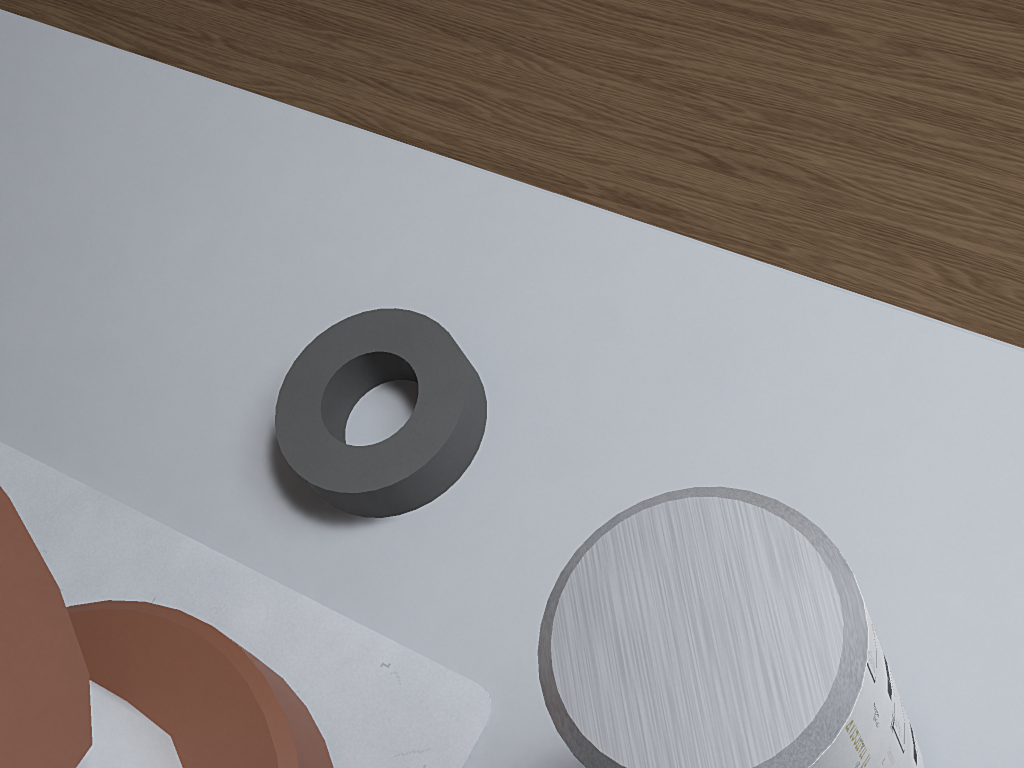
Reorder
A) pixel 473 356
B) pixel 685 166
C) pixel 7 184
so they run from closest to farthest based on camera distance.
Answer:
pixel 473 356 → pixel 7 184 → pixel 685 166

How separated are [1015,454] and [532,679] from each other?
14.6 centimetres

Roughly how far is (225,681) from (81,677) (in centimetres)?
9.2

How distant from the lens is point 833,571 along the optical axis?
316 mm

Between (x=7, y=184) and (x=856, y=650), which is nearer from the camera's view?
(x=856, y=650)

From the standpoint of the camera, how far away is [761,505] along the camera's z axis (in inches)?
12.89

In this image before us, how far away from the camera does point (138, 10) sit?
158.3 centimetres

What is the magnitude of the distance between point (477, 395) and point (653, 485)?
0.202 feet

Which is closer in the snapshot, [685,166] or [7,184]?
[7,184]

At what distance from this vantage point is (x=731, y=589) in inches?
12.61

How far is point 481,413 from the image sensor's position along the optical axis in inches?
19.57

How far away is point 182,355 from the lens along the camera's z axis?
0.55 metres

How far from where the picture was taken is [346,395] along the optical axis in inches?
20.20

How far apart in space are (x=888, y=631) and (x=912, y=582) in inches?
0.59

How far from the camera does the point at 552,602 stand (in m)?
0.33

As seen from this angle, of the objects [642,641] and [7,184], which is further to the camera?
[7,184]

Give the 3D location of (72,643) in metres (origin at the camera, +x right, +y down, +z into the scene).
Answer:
(-0.098, 0.058, 0.363)

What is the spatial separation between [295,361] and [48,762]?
211 mm

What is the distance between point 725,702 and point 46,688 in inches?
5.45

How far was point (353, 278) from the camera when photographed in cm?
54.3

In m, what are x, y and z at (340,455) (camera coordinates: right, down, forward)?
(-0.051, 0.021, 0.489)

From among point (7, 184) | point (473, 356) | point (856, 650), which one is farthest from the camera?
point (7, 184)

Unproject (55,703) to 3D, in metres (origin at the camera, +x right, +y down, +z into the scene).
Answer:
(-0.094, 0.066, 0.336)
